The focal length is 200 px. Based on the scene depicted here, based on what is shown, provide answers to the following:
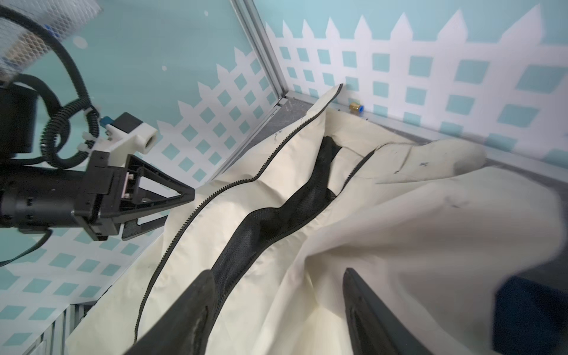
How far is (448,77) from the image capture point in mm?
286

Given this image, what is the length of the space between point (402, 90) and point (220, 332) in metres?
0.429

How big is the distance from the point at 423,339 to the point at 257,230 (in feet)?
0.637

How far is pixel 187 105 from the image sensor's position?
0.462 m

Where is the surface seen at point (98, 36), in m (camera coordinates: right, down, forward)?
(-0.300, -0.209, 0.329)

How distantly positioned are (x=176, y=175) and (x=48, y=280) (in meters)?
0.314

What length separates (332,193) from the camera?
329 mm

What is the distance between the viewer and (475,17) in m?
0.226

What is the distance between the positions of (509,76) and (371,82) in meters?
0.183

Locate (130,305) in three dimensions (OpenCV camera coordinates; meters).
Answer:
(-0.243, 0.203, 0.323)

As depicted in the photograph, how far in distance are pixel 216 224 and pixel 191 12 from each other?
39.5 centimetres

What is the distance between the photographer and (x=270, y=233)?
0.960ft

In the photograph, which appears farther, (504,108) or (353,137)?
(353,137)

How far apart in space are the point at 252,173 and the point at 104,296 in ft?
1.068

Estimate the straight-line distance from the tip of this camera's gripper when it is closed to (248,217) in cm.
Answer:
18.4

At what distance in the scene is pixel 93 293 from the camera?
19.16 inches

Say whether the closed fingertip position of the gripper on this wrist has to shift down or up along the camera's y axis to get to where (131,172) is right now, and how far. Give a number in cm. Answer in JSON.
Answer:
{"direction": "up", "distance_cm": 5.0}

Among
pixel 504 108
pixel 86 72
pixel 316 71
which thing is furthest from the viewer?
pixel 316 71

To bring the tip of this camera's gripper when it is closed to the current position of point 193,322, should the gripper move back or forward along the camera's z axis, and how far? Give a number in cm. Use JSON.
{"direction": "back", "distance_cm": 2.0}

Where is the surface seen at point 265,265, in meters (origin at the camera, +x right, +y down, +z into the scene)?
(-0.017, 0.108, 0.248)

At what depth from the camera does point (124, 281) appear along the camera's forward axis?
34.8 cm

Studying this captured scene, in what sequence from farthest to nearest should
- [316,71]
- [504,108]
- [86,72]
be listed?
[316,71]
[86,72]
[504,108]

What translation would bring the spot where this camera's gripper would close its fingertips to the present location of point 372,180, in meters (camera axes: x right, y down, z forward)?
(0.131, -0.040, 0.185)

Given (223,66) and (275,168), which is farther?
(223,66)

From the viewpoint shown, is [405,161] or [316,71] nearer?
[405,161]

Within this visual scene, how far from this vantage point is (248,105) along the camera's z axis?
566 millimetres

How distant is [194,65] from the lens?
1.441ft
